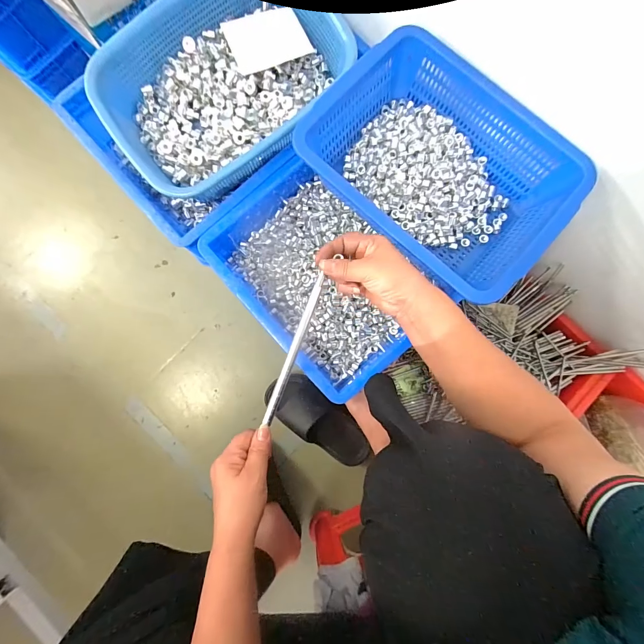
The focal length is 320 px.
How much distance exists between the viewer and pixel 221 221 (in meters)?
0.45

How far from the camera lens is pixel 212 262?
44.6cm

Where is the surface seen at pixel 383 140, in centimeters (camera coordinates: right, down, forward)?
(8.5, -25.4, 44.5)

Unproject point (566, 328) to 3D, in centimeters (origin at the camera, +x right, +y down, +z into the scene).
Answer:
(46.6, 1.3, 60.6)

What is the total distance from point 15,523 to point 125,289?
577mm

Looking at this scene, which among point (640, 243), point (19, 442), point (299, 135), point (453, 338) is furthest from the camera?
point (19, 442)

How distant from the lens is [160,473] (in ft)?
2.38

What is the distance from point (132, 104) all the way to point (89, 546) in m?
0.88

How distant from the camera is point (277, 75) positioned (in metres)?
0.48

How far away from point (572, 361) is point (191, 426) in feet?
2.65

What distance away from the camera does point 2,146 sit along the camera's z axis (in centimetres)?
80.6

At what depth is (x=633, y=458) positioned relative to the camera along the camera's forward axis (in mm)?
627

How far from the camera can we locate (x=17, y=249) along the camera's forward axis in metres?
0.78

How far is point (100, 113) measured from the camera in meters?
0.43

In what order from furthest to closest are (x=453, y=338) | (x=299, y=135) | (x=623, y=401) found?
(x=623, y=401) > (x=299, y=135) > (x=453, y=338)

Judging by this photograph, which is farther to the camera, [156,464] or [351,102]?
[156,464]

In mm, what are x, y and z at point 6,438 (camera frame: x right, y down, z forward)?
(-749, 277, 756)

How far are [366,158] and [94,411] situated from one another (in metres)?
0.80

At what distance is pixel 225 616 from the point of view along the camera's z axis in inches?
11.67

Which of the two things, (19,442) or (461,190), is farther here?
(19,442)

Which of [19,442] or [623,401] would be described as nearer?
[623,401]

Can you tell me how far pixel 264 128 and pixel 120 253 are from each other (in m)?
0.52

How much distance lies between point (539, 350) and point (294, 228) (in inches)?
20.25
